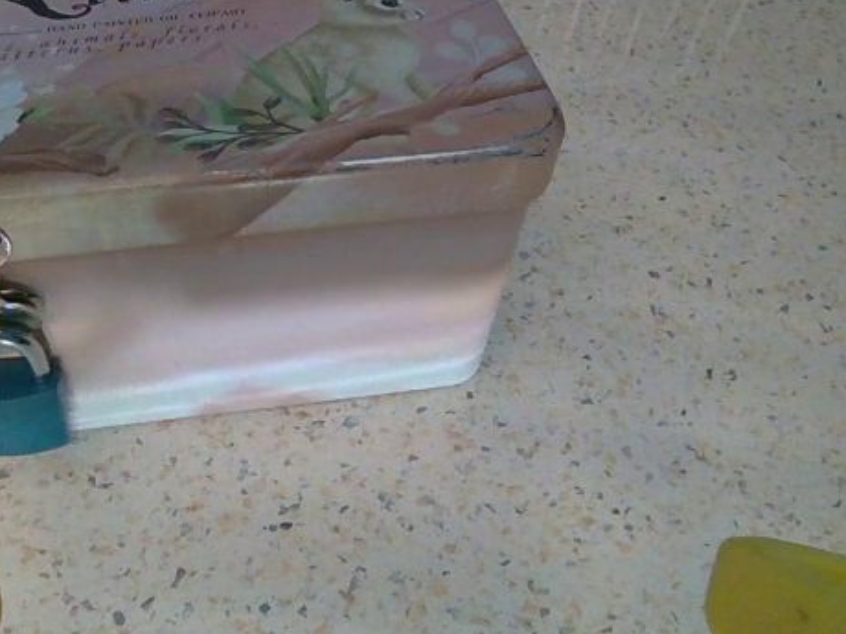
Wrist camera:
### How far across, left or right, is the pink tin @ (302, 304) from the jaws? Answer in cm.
1 centimeter to the left, roughly.

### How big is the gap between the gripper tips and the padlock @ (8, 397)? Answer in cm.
The fingertips are 10 centimeters from the padlock @ (8, 397).

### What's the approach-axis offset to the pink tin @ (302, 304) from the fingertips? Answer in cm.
Something like 8 centimeters.

